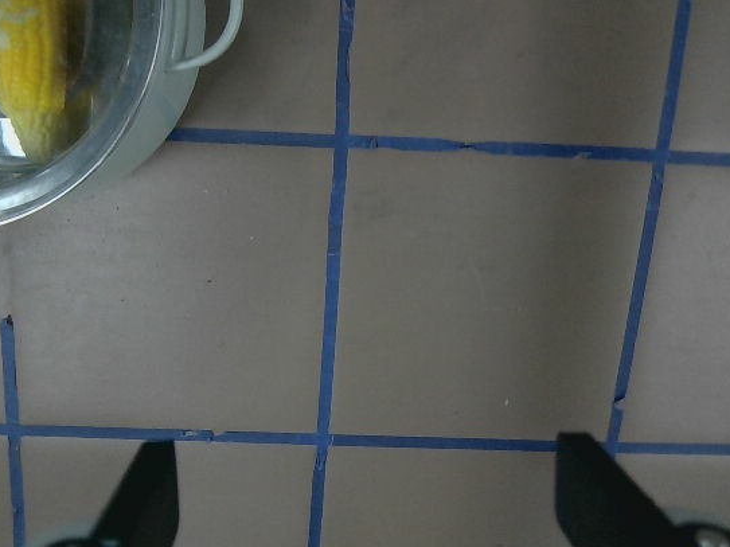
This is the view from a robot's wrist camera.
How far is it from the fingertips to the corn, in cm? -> approximately 30.3 cm
